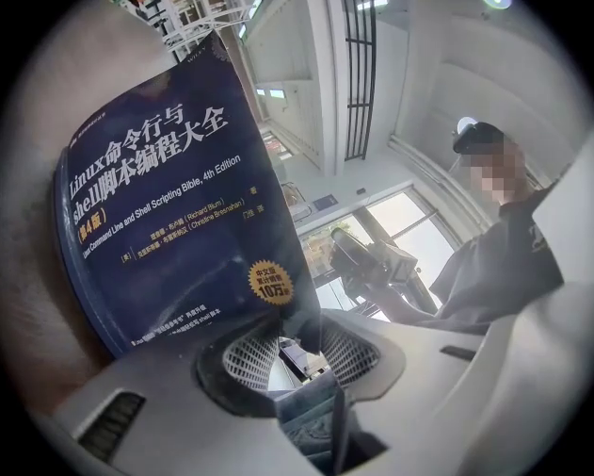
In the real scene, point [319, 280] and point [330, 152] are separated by 2.54 meters, point to point.
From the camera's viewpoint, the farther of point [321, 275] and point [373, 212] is point [373, 212].
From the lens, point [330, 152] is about 2.61 meters away.
